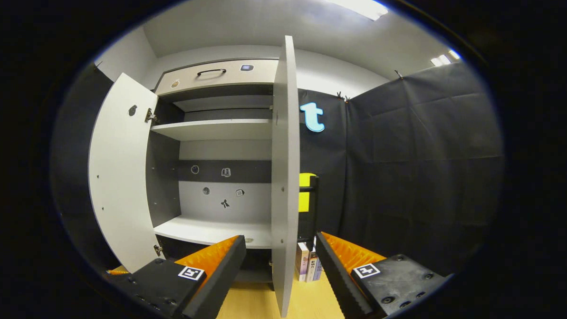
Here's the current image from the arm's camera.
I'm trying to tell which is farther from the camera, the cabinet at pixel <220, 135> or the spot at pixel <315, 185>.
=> the cabinet at pixel <220, 135>
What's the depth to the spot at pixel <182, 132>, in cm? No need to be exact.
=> roughly 51 centimetres
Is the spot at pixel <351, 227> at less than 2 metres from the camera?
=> yep
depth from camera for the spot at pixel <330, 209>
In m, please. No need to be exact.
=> roughly 1.10 metres
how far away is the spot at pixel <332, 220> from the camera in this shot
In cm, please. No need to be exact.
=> roughly 110 centimetres
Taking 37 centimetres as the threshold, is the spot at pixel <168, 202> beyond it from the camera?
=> yep
